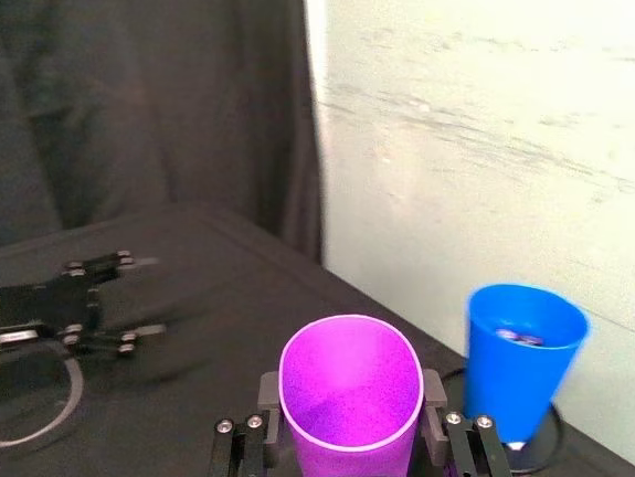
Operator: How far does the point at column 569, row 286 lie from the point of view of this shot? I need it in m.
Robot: 0.626 m
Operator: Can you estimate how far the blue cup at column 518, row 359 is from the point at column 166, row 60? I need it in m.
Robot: 0.746 m
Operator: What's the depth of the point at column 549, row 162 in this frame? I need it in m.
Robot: 0.600 m
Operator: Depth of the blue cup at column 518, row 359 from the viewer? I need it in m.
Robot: 0.223 m
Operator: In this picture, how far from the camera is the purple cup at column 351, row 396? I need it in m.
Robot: 0.180 m
